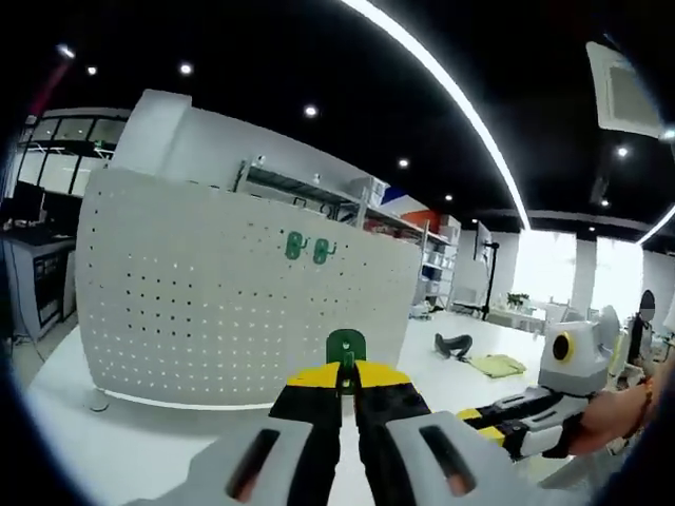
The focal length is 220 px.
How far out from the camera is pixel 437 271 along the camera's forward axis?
428.6cm

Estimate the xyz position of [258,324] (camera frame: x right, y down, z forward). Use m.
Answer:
(-0.135, 0.106, 0.330)

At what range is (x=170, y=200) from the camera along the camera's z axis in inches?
9.14

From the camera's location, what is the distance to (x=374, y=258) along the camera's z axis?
0.459 metres

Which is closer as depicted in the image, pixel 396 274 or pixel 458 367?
pixel 396 274

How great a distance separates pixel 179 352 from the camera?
0.253 meters

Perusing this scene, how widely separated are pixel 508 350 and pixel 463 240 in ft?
15.587

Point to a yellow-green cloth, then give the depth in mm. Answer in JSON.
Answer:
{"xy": [498, 365], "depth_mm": 641}

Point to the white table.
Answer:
(148, 448)

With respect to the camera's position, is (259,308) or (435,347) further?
(435,347)

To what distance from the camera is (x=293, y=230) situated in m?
0.350

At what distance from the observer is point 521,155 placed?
7.179 ft

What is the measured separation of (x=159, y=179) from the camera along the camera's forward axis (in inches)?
8.53

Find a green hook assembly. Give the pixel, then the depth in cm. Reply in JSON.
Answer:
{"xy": [344, 346], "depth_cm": 13.2}

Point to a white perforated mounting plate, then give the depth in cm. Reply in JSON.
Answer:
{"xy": [232, 306], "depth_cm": 30.4}

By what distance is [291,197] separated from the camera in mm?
2865

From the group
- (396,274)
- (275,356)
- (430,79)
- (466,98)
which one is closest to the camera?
(275,356)

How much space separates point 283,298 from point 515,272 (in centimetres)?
582.2

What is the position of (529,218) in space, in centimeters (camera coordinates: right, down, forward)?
(438.0, -93.2, 379.1)

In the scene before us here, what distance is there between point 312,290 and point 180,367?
27.0 cm

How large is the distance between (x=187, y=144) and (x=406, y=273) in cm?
280.6
